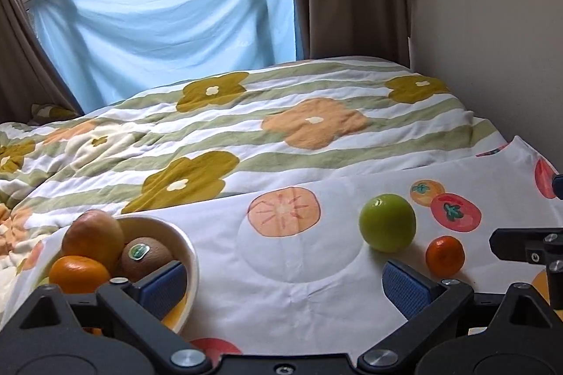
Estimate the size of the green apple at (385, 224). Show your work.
True size ≈ 5.3 cm
Edges: (362, 236), (413, 210)
Size in the image = sqrt((413 - 362)^2 + (236 - 210)^2) = 57 px
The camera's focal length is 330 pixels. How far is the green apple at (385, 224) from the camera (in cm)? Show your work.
Distance = focal length * true size / size in the image = 330 * 5.3 / 57 = 30.7 cm
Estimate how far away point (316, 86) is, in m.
1.059
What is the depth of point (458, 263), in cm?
25.5
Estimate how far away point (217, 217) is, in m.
0.368
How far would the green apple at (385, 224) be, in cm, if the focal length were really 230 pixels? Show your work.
Distance = focal length * true size / size in the image = 230 * 5.3 / 57 = 21.4 cm
